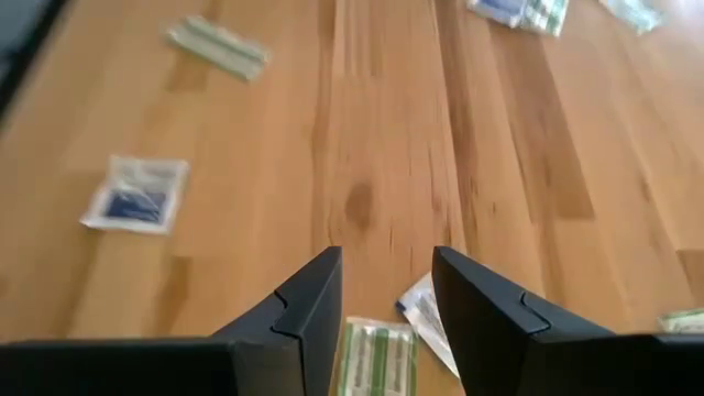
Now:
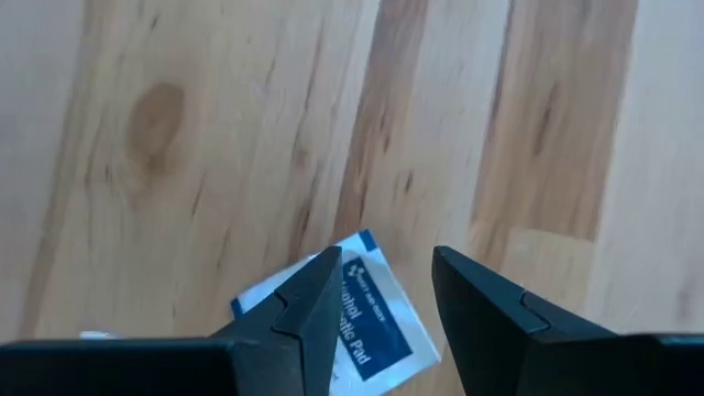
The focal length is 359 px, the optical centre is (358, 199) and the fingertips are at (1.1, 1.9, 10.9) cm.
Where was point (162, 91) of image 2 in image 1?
[360, 187]
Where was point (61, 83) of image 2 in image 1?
[306, 191]
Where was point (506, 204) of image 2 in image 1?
[544, 210]
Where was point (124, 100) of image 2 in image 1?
[341, 195]
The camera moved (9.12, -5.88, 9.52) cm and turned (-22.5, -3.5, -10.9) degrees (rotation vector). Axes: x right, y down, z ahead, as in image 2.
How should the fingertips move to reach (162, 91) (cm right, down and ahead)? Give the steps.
Same point in image 1: (360, 187)
Lens distortion: small
With the camera's turn undone = (360, 187) rotated by (22.5, 3.5, 10.9) degrees = (400, 40)
Shift in x = 400 - 162 = 238 px
Pixels from centre = 400 - 358 = 42 px
Depth = (focal length * move right - pixels from centre * move ahead) / shift = (359 * 9.12 - 42 * 9.52) / 238 = (3274.08 - 399.84) / 238 = 2874.24 / 238 = 12.1 cm
Right of the camera = (x - centre x) * depth / focal length = (162 - 358) * 12.1 / 359 = -6.6 cm
Down from the camera = (y - centre y) * depth / focal length = (91 - 199) * 12.1 / 359 = -3.6 cm
Offset = (right, down, depth) - fingertips = (-6.6, -3.6, 12.1) - (1.1, 1.9, 10.9) = (-7.7, -5.5, 1.2) cm
Between the fingers? no
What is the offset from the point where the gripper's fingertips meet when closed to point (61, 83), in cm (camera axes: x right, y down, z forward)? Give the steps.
Same point in image 1: (306, 191)
Lens distortion: small
With the camera's turn undone = (306, 191) rotated by (22.5, 3.5, 10.9) degrees = (341, 33)
Shift in x = 341 - 61 = 280 px
Pixels from centre = 341 - 358 = -17 px
Depth = (focal length * move right - pixels from centre * move ahead) / shift = (359 * 9.12 - (-17) * 9.52) / 280 = (3274.08 - (-161.84)) / 280 = 3435.92 / 280 = 12.3 cm
Right of the camera: about -10.4 cm
Down from the camera: about -4.0 cm
Offset = (right, down, depth) - fingertips = (-10.4, -4.0, 12.3) - (1.1, 1.9, 10.9) = (-11.5, -5.9, 1.4) cm
Between the fingers? no
